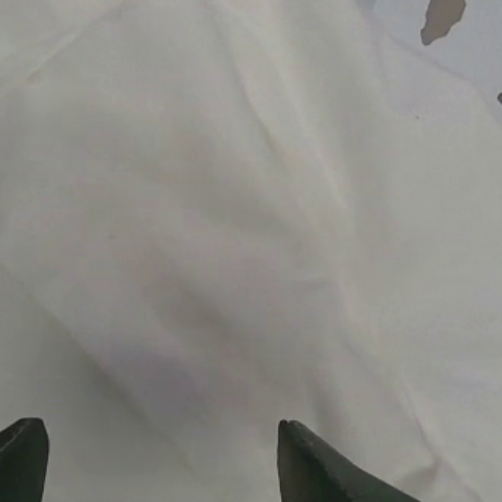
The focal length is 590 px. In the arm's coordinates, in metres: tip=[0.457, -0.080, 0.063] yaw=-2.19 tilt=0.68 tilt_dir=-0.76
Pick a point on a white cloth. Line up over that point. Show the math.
White cloth: at (168, 230)
Spot straight below the gripper: (150, 384)
Gap right in the image: about 0.006 m
Gap up in the image: about 0.050 m
Image right, in the arm's axes = (cos(yaw), sin(yaw)) = (cos(-2.19), sin(-2.19)) = (-0.580, -0.814)
Image up, in the arm's axes = (-sin(yaw), cos(yaw)) = (0.814, -0.580)
Move = gap right * image right + gap up * image up = 0.006 * (-0.580, -0.814) + 0.050 * (0.814, -0.580) = (0.037, -0.034) m
Goal = tip + move = (0.457, -0.080) + (0.037, -0.034) = (0.494, -0.114) m
Distance to move = sqrt(0.037^2 + (-0.034)^2) = 0.050 m
Lined up already (within 0.02 m)? 0.050 >= 0.02, so no
